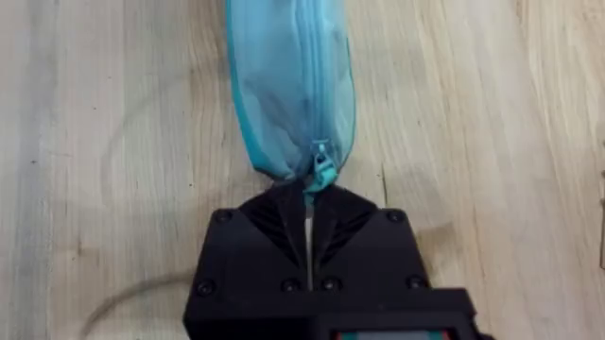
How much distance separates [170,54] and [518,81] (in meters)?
0.275

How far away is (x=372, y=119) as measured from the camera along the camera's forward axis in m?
0.262

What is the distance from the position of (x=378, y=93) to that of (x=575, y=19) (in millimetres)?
193

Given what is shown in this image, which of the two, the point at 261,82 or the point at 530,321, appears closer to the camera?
the point at 261,82

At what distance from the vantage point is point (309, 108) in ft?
0.622

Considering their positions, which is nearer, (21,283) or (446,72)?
(21,283)

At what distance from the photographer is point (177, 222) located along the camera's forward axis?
0.770 feet

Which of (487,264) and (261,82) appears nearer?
(261,82)

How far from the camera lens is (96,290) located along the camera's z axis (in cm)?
22.2

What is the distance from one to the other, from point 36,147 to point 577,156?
400 mm

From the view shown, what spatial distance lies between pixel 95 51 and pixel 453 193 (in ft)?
0.929

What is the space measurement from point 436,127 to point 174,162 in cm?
19.6

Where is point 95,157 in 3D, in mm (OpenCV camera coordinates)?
(-145, -6, 237)

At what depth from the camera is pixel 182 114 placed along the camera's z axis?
0.817ft

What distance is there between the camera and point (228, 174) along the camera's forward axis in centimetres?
24.4

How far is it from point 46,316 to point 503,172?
33.0 cm

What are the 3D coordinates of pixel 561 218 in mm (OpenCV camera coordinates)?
(194, 41, 262)

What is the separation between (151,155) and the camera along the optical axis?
0.241 metres

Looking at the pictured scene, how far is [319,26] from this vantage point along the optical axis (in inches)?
7.44

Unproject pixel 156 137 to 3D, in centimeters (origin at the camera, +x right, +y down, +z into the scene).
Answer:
(-10.6, -2.0, 24.4)

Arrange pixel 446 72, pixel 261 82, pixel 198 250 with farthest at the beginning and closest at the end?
pixel 446 72, pixel 198 250, pixel 261 82

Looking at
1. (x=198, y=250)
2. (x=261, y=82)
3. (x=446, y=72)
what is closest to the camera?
(x=261, y=82)

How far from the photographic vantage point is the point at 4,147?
0.764 ft
